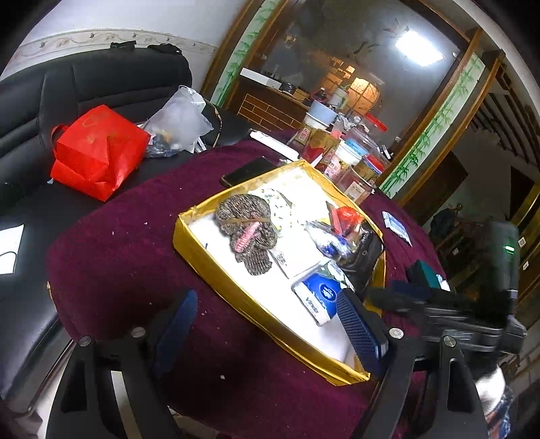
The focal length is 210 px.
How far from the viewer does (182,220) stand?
0.156 meters

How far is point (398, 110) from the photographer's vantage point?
104.4 centimetres

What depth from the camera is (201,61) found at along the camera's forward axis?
1139mm

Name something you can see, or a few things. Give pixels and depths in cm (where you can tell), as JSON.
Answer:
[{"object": "clear plastic bag", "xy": [179, 118]}, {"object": "gold-rimmed tray", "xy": [236, 294], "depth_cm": 15.7}, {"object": "red bag", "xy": [93, 152]}, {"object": "knitted brown toy", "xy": [250, 230], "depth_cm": 20.0}, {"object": "blue tissue pack", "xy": [319, 294], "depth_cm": 20.6}, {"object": "phone", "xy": [246, 171], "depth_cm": 34.5}]

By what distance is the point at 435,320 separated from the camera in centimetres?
10.2

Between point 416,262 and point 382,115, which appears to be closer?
point 416,262

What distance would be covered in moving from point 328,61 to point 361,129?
1072 millimetres

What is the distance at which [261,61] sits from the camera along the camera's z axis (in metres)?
1.154

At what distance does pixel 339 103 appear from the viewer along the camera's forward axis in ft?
3.901

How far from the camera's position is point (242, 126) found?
120.1 centimetres

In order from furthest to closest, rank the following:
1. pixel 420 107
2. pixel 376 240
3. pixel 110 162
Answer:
1. pixel 420 107
2. pixel 110 162
3. pixel 376 240

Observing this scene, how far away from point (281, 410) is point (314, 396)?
38mm

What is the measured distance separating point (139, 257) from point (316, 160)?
1.452 feet

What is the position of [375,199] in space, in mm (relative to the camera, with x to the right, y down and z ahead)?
(387, -119, 664)

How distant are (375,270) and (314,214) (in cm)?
13.2

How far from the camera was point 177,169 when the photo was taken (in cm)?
26.5

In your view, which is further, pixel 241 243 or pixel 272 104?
pixel 272 104

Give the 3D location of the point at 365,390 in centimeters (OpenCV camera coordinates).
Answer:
(11.6, 18.4, 16.9)
